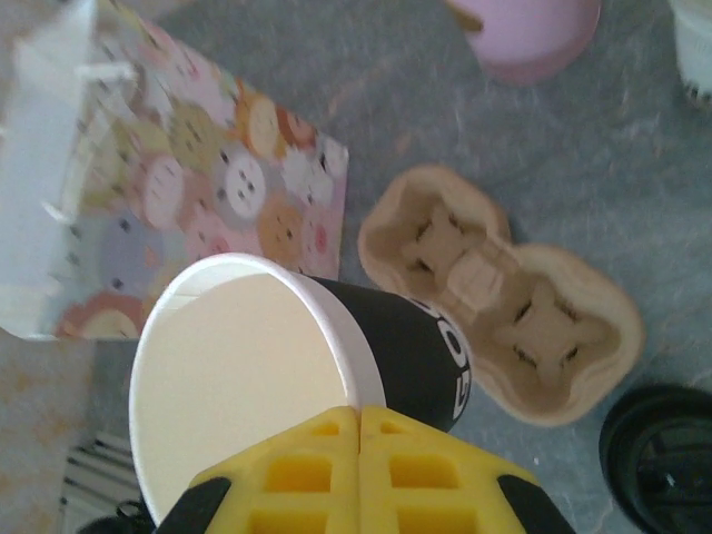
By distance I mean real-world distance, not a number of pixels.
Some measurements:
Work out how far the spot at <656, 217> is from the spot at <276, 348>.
30.3 cm
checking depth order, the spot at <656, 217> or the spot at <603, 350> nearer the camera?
the spot at <603, 350>
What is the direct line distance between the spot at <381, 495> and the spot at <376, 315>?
6.8 cm
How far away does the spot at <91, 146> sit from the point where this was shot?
24.9 cm
